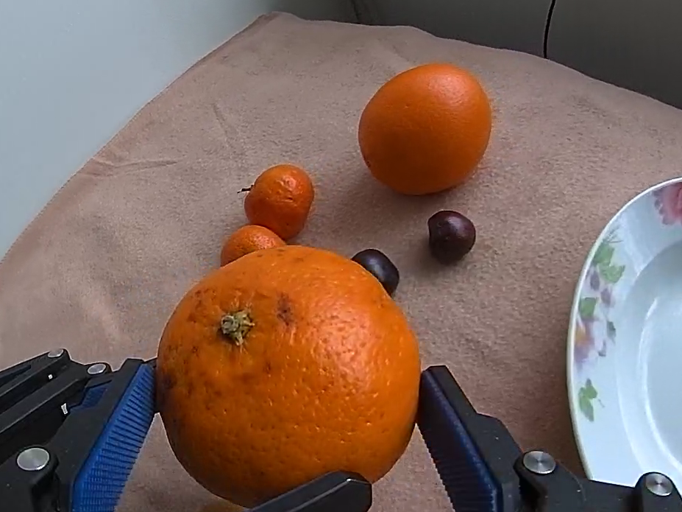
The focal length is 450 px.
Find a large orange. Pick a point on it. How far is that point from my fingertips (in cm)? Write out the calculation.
Where the fingertips would meet: pixel (284, 377), depth ≈ 12.9 cm
Large orange: pixel (288, 367), depth ≈ 9.4 cm
Ahead = object depth − fingertip depth = 9.4 − 12.9 = -3.5 cm
Right of the fingertips ≈ 0.0 cm
Down from the fingertips ≈ -1.2 cm
Straight-line distance = √(ahead² + right² + down²) = √((-3.5)² + 0.0² + (-1.2)²) = 3.7 cm
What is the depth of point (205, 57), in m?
0.41
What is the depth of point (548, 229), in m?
0.20
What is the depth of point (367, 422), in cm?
9.3
